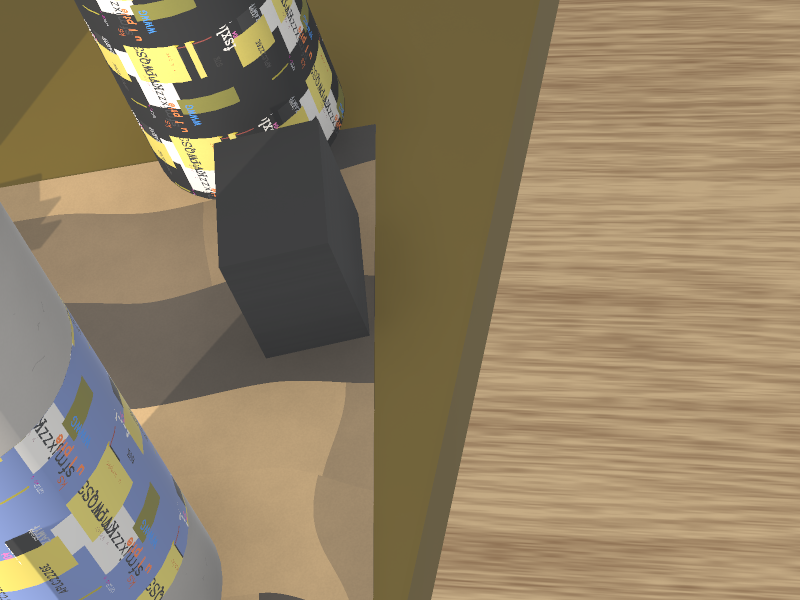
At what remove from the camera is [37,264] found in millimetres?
685

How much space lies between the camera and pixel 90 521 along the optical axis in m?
0.721

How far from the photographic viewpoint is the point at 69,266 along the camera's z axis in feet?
3.044

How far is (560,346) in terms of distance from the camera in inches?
68.33

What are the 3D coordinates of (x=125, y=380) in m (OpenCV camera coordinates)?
(-0.110, 0.032, 0.884)

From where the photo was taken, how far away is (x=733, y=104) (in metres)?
1.837

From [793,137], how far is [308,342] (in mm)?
1012

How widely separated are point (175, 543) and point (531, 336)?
3.267 ft

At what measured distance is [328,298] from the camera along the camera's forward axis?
2.774ft

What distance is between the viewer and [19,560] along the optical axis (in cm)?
71.4

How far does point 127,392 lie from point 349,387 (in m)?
0.093

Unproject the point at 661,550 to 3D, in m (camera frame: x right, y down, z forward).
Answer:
(0.191, 0.183, 1.606)

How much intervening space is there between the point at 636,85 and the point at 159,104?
1.049 m

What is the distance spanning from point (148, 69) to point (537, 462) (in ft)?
2.857

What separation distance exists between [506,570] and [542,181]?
369 mm

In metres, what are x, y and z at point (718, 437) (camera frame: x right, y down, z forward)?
(0.239, 0.103, 1.650)

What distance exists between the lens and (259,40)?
33.80 inches

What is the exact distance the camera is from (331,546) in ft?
2.667
